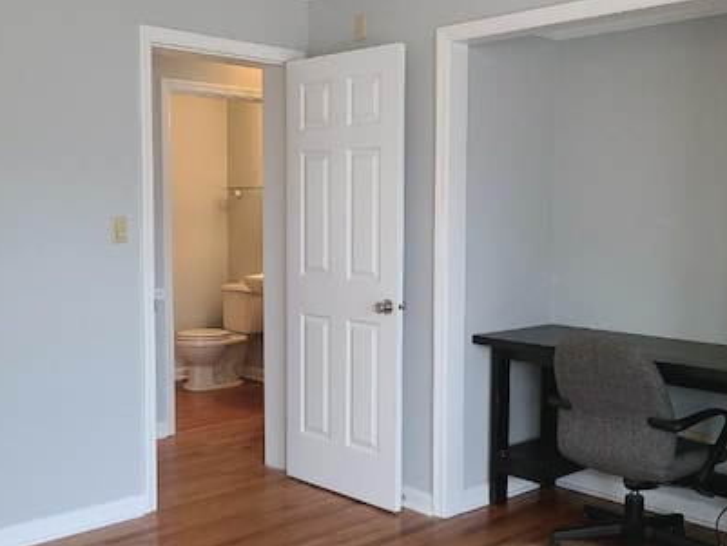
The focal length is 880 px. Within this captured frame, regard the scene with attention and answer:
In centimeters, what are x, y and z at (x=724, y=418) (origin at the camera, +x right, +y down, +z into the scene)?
(143, 57, 349)

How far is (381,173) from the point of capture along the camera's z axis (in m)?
3.79

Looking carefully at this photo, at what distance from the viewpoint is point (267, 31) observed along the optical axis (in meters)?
4.21

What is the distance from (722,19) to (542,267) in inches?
53.3

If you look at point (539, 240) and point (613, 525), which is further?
point (539, 240)

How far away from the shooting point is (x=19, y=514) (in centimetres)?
350

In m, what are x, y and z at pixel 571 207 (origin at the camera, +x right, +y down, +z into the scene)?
(1.00, -0.31, 4.23)

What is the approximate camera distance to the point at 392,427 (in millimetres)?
3866

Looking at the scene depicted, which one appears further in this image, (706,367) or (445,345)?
(445,345)

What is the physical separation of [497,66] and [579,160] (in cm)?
63

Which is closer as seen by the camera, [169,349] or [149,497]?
[149,497]

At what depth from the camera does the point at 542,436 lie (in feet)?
13.9

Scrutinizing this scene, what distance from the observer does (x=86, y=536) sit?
3626mm

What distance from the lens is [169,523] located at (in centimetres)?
378

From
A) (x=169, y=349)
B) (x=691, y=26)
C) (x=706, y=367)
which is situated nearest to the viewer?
(x=706, y=367)

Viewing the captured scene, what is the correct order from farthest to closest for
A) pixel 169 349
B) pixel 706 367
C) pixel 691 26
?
pixel 169 349
pixel 691 26
pixel 706 367

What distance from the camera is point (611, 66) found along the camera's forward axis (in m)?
4.06

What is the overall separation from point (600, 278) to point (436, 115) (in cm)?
113

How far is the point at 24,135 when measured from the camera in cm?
342

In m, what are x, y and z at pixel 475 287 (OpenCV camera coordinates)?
(0.50, 0.06, 3.92)

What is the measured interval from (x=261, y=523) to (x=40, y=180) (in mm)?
1689

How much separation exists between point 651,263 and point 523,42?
3.82 ft

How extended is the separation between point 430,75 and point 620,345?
144 centimetres
